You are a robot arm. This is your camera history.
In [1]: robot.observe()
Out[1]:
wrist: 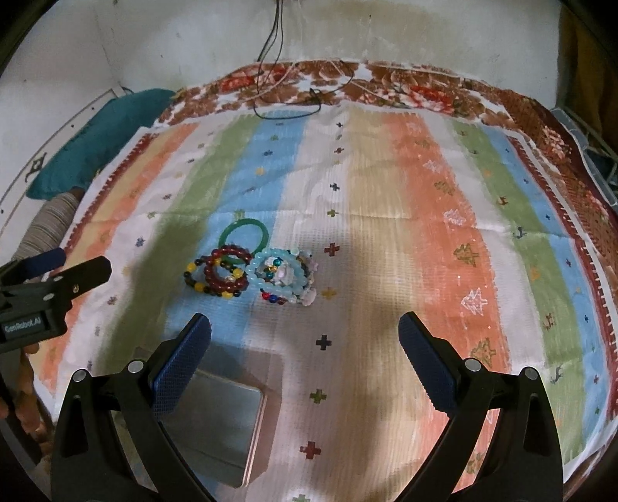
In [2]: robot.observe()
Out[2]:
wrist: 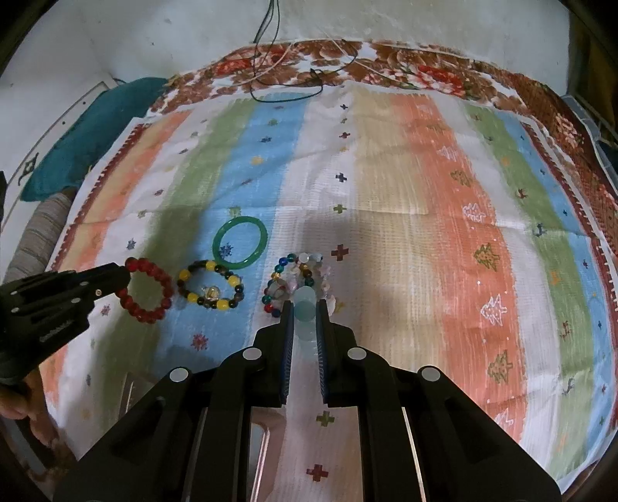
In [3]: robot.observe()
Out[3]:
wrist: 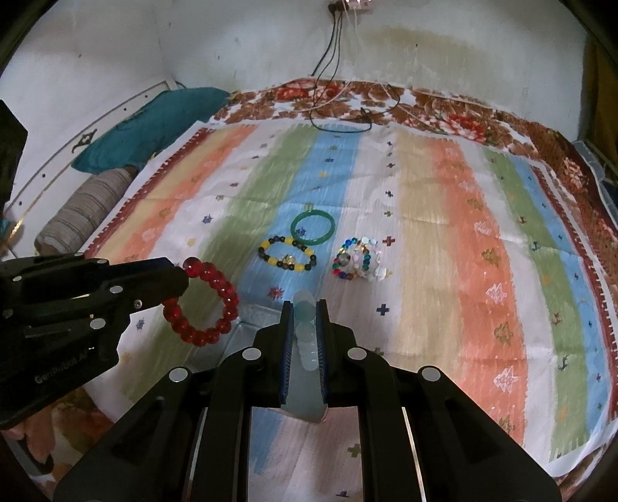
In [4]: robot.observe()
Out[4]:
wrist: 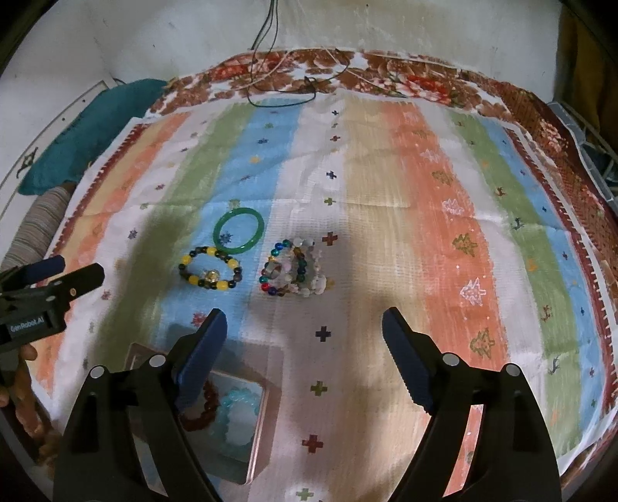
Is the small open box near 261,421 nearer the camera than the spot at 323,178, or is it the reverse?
The closer one is the small open box near 261,421.
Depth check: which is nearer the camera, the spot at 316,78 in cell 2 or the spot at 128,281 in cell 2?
It looks like the spot at 128,281 in cell 2 is nearer.
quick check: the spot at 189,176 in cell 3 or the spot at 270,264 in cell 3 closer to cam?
The spot at 270,264 in cell 3 is closer.
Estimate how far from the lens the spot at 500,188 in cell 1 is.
34.8 cm.
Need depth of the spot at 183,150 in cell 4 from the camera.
Somewhere near 44.3 cm.
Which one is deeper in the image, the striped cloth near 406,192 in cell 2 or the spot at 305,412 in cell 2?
The striped cloth near 406,192 in cell 2, by depth.
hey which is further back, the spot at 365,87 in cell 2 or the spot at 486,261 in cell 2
Looks like the spot at 365,87 in cell 2.
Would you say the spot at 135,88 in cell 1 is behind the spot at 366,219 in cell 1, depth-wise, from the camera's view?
Yes.
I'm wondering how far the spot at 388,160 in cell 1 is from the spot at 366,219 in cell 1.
About 16.2 cm, straight-line.
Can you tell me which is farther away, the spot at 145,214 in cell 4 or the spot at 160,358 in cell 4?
The spot at 145,214 in cell 4, it's more distant.
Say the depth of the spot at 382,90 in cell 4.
54.2 cm or so.
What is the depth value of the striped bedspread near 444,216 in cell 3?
Close to 37.2 cm.
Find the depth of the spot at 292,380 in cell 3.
I'd say 23.3 cm.
